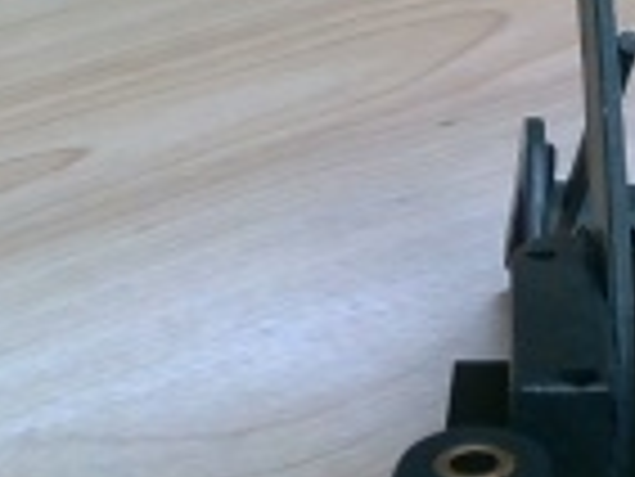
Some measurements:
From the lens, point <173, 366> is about 8.1 in away.
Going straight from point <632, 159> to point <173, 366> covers 4.3 in.
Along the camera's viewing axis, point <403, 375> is 7.9 in out.
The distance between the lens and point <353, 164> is 8.7 in.
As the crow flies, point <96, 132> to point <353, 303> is 2.8 in.
